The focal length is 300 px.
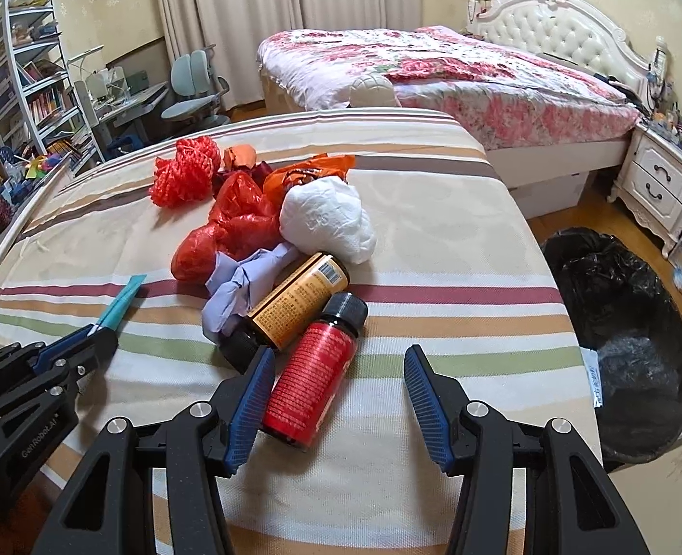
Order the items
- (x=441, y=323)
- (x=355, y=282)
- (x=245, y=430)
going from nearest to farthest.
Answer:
(x=245, y=430), (x=441, y=323), (x=355, y=282)

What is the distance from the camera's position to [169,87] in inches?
72.88

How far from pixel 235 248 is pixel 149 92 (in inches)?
91.79

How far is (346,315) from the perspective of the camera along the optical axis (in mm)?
126

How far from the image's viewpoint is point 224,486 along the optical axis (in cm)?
9.5

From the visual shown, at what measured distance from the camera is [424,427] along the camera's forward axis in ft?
0.28

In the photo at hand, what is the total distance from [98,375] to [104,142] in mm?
2124

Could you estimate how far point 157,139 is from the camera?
83.41 inches

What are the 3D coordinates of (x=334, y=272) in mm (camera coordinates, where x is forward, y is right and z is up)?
(139, -3, 2)

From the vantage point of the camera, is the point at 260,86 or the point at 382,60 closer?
the point at 382,60

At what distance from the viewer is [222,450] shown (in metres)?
0.06

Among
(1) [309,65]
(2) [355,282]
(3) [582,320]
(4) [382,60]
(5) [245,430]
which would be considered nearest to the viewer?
(5) [245,430]

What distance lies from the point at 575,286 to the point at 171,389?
0.39m

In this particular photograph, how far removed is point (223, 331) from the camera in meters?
0.12

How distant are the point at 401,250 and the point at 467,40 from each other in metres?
2.27

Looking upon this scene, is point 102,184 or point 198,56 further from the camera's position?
point 198,56

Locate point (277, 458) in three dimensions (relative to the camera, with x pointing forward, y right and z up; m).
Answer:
(0.104, -0.026, -0.074)

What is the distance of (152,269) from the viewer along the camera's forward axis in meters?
0.18

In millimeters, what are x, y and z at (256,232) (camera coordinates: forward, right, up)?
(162, -47, 25)

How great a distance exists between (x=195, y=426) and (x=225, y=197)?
13.3 centimetres

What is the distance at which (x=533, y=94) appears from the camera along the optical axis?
2.017 feet

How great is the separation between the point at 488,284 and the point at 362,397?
9.4 centimetres

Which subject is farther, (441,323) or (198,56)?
(198,56)
